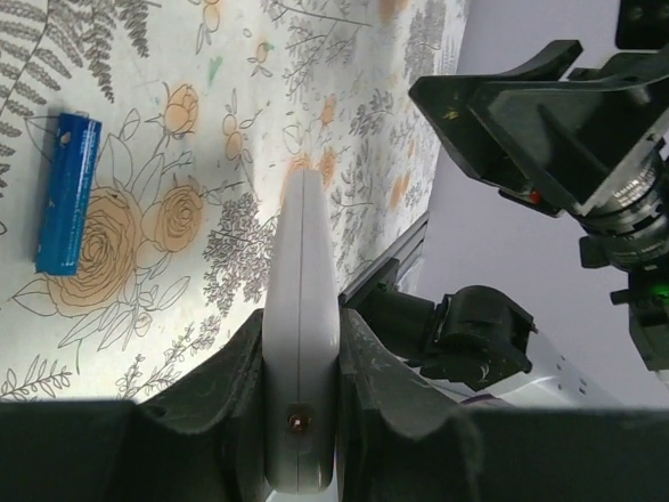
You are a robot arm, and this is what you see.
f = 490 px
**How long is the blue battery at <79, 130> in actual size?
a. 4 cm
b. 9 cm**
a.

